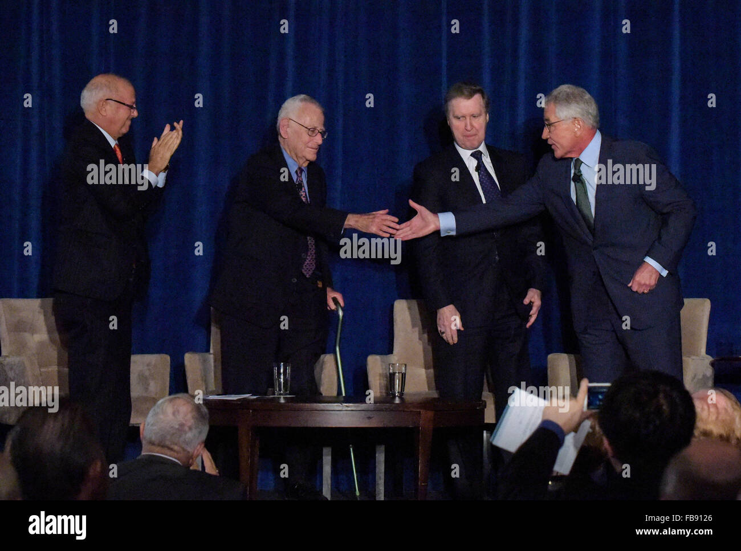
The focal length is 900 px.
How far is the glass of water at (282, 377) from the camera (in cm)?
358.0
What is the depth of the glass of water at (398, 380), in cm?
364.6
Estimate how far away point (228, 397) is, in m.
3.49
